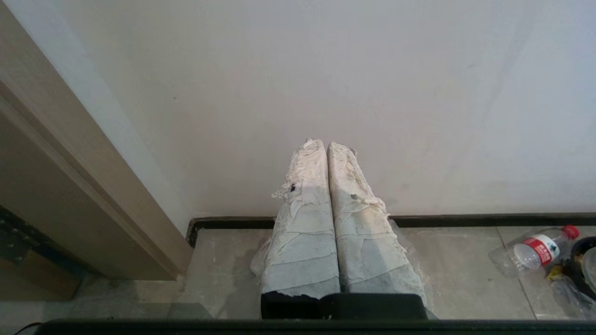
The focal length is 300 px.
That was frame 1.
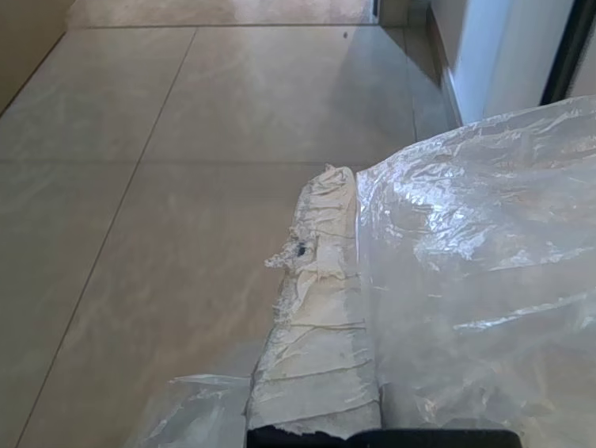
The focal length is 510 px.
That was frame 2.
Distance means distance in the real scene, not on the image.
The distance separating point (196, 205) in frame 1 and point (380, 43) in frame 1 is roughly 24 in.
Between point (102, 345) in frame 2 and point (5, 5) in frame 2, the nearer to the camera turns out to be point (102, 345) in frame 2.
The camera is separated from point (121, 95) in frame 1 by 21 in.
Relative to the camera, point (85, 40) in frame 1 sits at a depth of 18 in.
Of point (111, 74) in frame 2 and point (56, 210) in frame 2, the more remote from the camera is point (111, 74) in frame 2.
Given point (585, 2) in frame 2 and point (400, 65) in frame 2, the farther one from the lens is point (400, 65) in frame 2.
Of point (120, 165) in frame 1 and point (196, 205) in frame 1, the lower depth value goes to point (120, 165) in frame 1.
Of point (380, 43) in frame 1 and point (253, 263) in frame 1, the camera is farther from point (253, 263) in frame 1.
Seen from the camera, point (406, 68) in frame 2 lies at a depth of 53 in.
